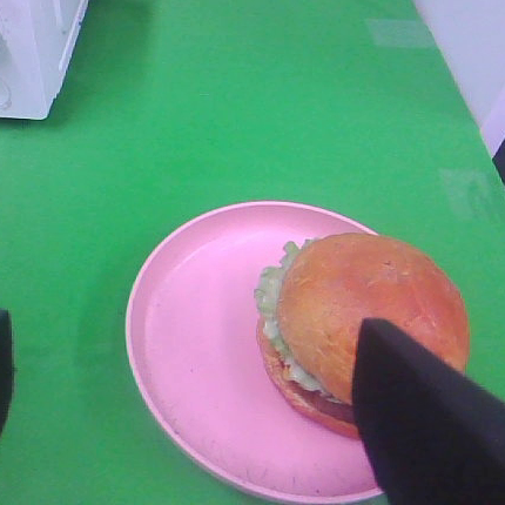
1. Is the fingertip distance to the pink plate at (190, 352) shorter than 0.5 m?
Yes
